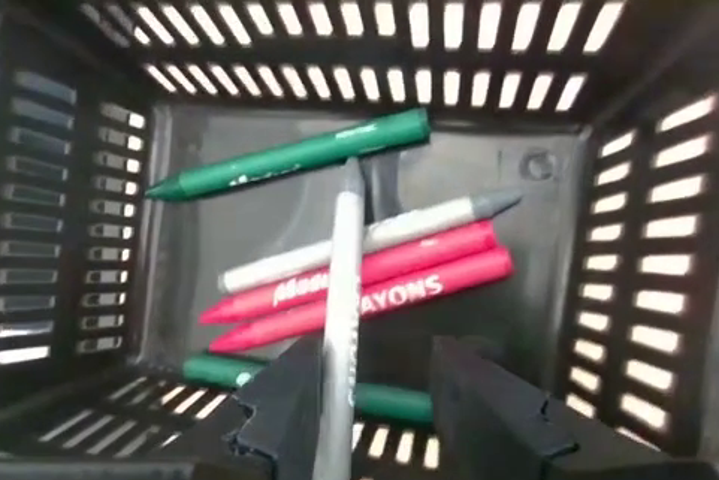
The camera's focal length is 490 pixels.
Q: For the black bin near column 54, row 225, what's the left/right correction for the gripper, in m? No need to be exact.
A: 0.08 m left.
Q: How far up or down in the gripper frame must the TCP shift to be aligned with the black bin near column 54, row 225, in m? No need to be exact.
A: 0.02 m up.
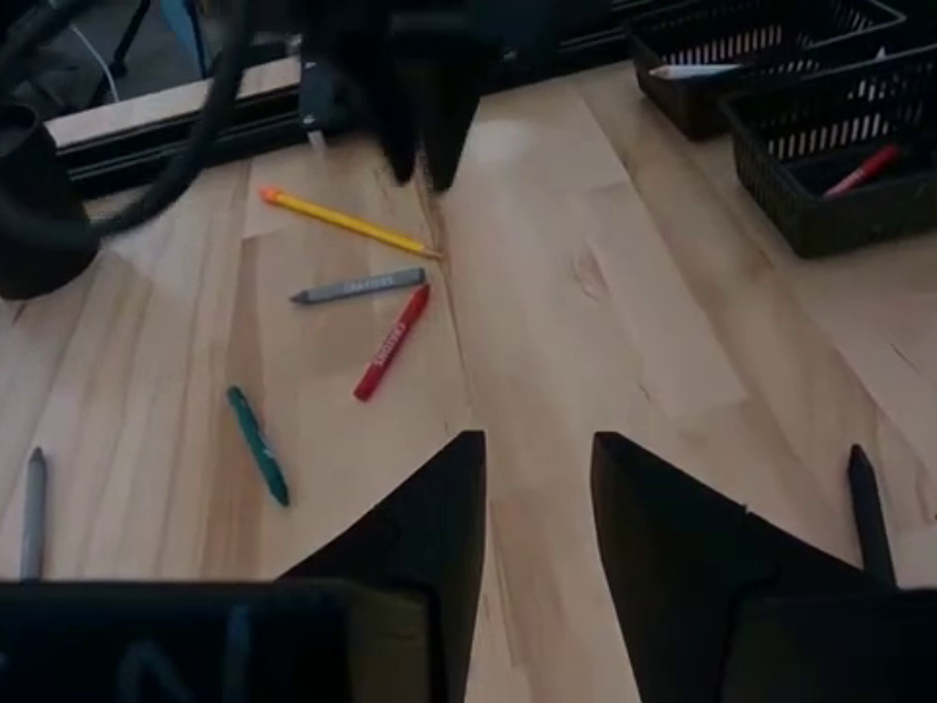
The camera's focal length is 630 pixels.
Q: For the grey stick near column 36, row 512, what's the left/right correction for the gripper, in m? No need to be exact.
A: 0.25 m left.
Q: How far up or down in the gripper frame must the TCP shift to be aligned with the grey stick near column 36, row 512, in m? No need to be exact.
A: 0.13 m down.
